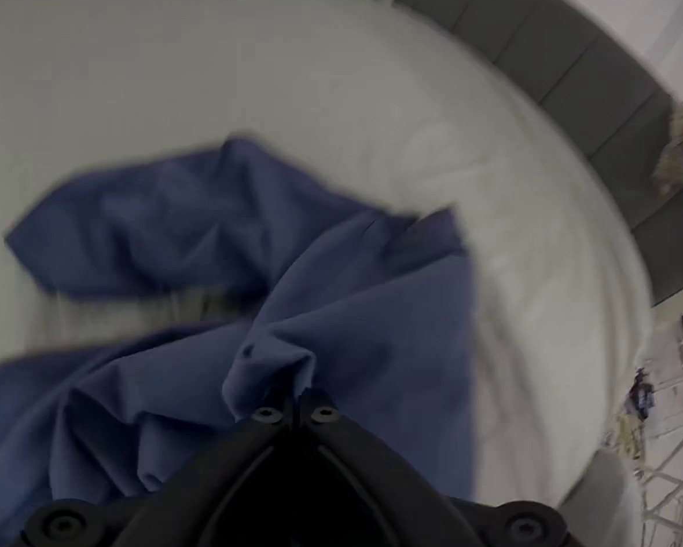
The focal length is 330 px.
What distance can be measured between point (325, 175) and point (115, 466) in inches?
10.66

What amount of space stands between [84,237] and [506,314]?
14.31 inches

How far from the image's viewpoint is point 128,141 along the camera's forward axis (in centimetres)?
22.1

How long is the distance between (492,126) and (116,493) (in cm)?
63.8

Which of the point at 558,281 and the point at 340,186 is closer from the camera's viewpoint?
the point at 340,186

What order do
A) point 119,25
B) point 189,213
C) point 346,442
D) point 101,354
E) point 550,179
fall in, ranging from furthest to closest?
1. point 550,179
2. point 119,25
3. point 189,213
4. point 101,354
5. point 346,442

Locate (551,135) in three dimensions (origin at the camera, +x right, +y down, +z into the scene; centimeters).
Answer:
(44.1, -26.7, 55.5)

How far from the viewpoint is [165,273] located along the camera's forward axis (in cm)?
17.7

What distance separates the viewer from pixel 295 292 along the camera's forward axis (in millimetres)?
183

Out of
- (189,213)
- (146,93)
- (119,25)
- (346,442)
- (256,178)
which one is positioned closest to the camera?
(346,442)

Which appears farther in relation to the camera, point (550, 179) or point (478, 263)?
point (550, 179)

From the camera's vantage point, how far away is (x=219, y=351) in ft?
0.502

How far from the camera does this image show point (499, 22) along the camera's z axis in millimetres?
573

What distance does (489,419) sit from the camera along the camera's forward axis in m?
0.250

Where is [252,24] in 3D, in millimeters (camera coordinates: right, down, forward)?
(-124, -378, 391)

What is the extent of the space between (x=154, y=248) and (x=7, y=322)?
4.45 inches

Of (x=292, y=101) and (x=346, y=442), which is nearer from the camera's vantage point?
(x=346, y=442)

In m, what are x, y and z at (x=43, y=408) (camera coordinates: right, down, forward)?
(-0.148, 0.075, 0.113)

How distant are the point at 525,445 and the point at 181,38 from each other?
594mm

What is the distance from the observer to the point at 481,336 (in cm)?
28.5

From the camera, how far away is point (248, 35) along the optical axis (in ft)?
1.208

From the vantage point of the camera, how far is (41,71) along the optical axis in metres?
0.206

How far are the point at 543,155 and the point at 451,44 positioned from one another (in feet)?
1.194
